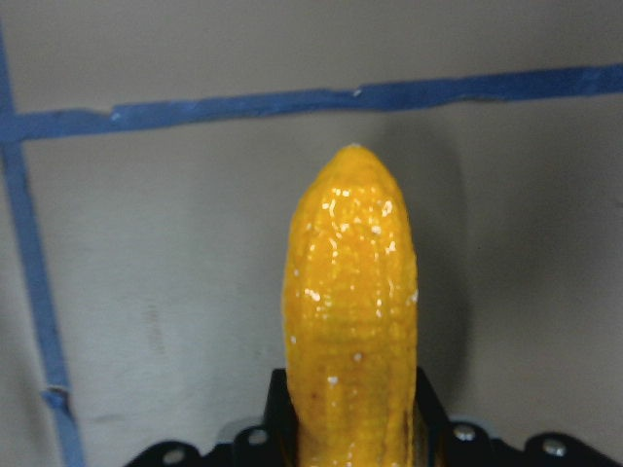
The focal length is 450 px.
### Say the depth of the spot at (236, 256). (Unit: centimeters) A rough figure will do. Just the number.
17

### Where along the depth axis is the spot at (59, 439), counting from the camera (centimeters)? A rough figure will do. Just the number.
19

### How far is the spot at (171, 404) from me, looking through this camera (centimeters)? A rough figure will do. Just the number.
18

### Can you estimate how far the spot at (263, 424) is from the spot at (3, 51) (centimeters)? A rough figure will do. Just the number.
16

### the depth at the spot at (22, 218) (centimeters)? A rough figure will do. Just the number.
17

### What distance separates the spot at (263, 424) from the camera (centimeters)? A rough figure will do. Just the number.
12

